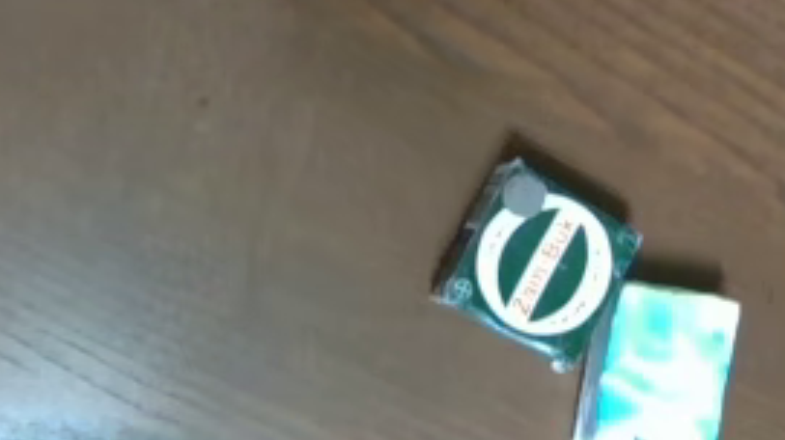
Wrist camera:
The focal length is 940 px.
Measured side to side, is the green packet at (540, 256) larger than 10 cm? Return a boolean.
False
